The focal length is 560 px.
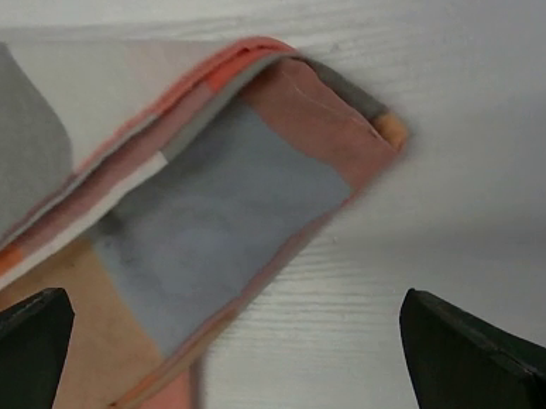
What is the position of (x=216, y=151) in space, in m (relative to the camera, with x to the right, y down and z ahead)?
(-0.022, -0.020, 0.215)

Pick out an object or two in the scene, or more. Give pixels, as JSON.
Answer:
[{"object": "folded cloth", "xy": [69, 212]}]

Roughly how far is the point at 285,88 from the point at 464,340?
11.3 cm

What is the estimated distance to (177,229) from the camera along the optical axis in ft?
0.772

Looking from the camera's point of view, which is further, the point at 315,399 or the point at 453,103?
the point at 315,399

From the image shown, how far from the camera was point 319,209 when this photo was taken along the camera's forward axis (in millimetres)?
220

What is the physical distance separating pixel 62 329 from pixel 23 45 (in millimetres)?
149

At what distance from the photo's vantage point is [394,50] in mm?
205

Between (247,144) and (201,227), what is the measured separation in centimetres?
4.2

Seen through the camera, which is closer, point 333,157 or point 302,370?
point 333,157

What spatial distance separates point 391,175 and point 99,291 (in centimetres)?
13.3

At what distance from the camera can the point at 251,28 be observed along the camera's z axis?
0.215 metres

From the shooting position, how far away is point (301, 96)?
19.3 cm

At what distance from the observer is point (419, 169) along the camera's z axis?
210 mm

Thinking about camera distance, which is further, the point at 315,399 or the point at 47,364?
the point at 315,399

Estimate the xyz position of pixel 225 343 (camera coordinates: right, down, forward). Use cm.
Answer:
(-2.1, 6.1, 24.1)

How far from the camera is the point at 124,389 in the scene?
238 millimetres

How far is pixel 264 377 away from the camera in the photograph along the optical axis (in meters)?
0.240
